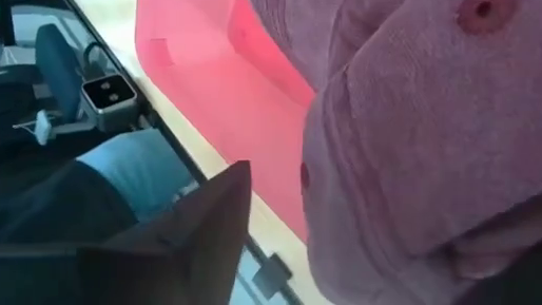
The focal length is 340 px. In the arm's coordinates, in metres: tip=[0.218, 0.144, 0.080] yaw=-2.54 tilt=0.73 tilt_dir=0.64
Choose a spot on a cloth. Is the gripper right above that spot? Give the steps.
Cloth: pixel (453, 31)
Where the gripper would land: (438, 105)
Error right in the image ~ 0.032 m
Error up in the image ~ 0.048 m
Image right, in the arm's axes = (cos(yaw), sin(yaw)) = (cos(-2.54), sin(-2.54)) = (-0.824, -0.566)
Image up, in the arm's axes = (-sin(yaw), cos(yaw)) = (0.566, -0.824)
Move = error right * image right + error up * image up = 0.032 * (-0.824, -0.566) + 0.048 * (0.566, -0.824) = (0.001, -0.058) m
Goal = tip + move = (0.218, 0.144) + (0.001, -0.058) = (0.219, 0.086) m
Distance to move = sqrt(0.001**2 + (-0.058)**2) = 0.058 m
Lined up (within 0.02 m)? 0.058 >= 0.02, so no
